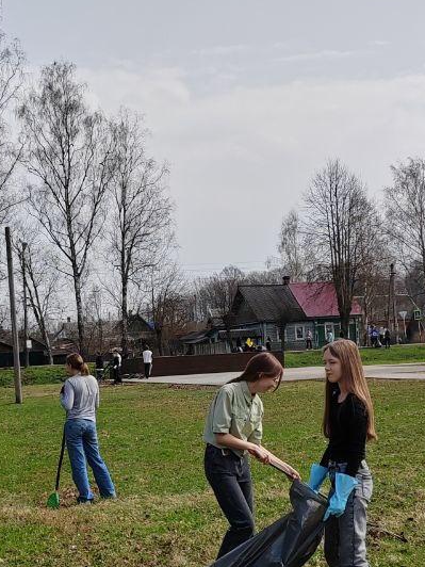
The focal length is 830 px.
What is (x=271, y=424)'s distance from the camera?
17.2 m

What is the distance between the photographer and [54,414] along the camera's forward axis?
24.0m

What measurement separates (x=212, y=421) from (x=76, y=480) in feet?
15.5

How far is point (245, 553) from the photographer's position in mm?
4860

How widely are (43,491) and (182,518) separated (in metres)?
2.88

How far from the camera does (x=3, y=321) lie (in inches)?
2773

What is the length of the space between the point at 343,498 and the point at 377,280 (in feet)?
234

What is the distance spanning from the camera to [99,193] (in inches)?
2124

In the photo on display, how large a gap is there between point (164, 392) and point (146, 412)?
7859 millimetres

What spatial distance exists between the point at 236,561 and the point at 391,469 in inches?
277

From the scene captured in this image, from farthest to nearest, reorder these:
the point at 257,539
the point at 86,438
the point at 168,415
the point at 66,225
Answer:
the point at 66,225 → the point at 168,415 → the point at 86,438 → the point at 257,539

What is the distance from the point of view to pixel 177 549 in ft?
25.5

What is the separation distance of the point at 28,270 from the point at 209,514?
54.3 meters

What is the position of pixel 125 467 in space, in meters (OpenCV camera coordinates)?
(-1.39, 2.94, 12.85)

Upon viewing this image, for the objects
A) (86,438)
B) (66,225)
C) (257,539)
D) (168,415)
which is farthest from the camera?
(66,225)

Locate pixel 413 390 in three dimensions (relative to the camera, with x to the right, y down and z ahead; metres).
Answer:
(5.85, 3.19, 24.28)

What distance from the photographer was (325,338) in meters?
79.1

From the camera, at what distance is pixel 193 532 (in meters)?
8.35

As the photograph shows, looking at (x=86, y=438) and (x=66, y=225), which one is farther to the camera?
(x=66, y=225)

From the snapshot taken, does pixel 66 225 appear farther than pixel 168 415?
Yes

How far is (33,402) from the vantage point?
98.5 feet

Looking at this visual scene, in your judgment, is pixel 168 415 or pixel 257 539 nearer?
pixel 257 539

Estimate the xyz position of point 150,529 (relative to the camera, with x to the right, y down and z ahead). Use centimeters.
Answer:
(-66, 263, 856)
